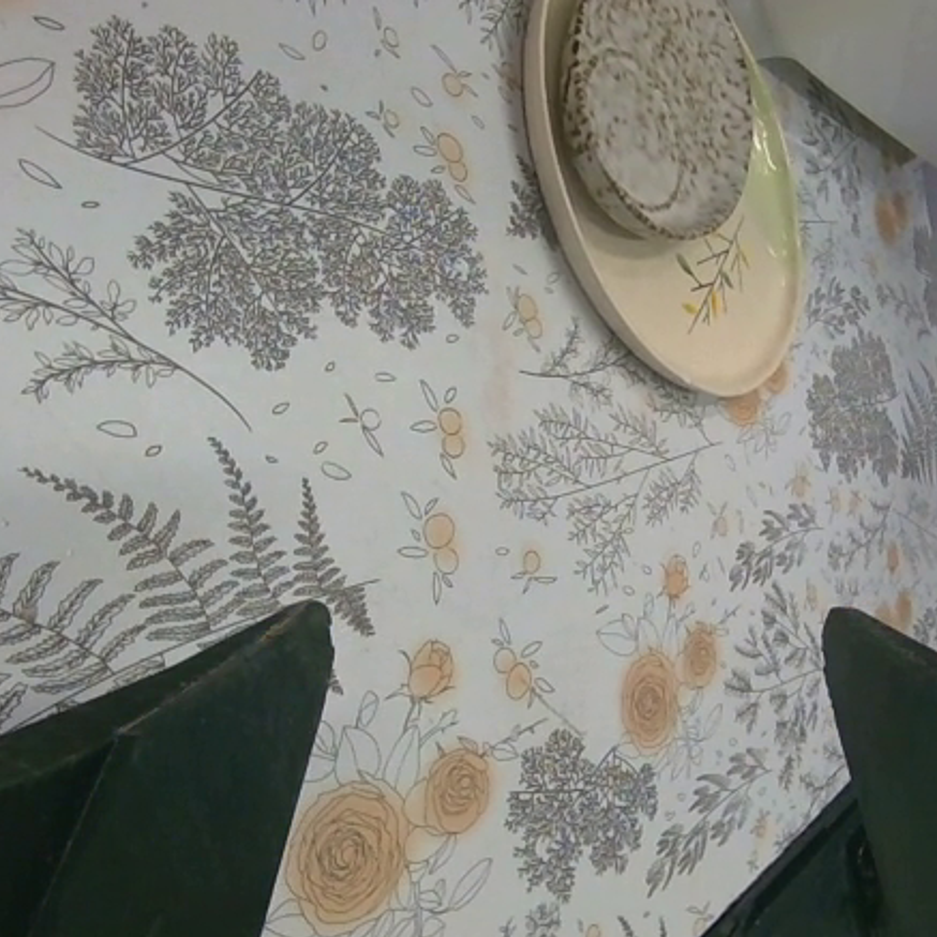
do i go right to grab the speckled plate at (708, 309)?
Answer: Yes.
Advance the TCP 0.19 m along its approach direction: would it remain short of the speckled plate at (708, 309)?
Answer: Yes.
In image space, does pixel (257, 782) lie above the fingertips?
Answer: No.
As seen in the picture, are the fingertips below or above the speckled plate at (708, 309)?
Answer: Below.
